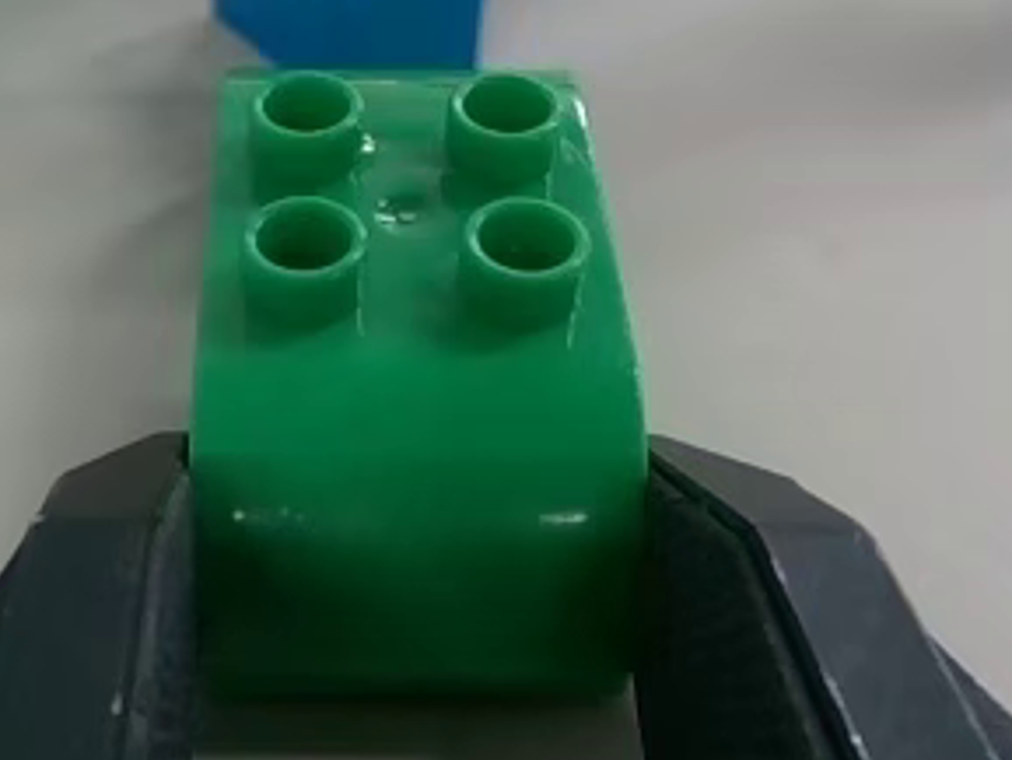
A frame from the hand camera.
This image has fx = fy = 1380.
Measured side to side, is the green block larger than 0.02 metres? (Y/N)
Y.
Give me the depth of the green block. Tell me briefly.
The distance from the camera to the green block is 0.097 metres.
